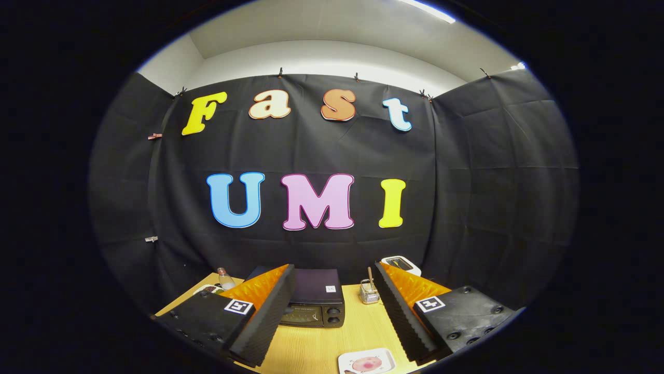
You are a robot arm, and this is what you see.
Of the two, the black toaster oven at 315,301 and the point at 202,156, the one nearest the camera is the black toaster oven at 315,301.
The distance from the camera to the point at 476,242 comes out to 0.692 m.
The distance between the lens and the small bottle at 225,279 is 0.446 m.
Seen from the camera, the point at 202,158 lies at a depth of 0.736 m.
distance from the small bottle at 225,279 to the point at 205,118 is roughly 1.043 m
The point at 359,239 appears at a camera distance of 0.904 m.
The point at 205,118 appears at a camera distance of 0.731 m.
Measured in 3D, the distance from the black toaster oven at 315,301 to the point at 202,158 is 0.987 m.
